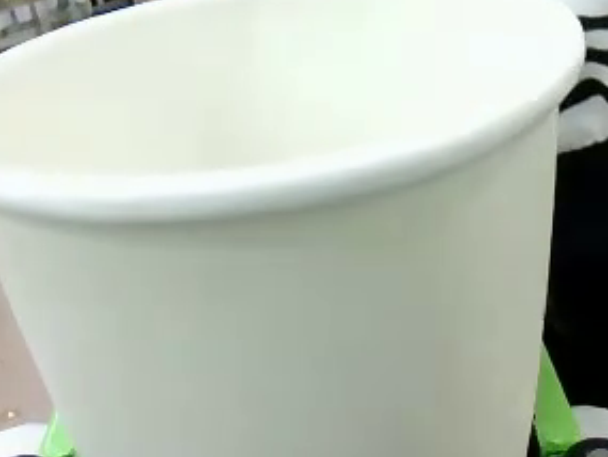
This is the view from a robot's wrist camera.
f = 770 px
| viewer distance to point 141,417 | 3.1 inches. |
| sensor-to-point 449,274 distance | 2.8 inches. |
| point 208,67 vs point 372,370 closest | Point 372,370. |
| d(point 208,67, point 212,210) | 3.0 inches. |
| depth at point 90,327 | 2.9 inches. |
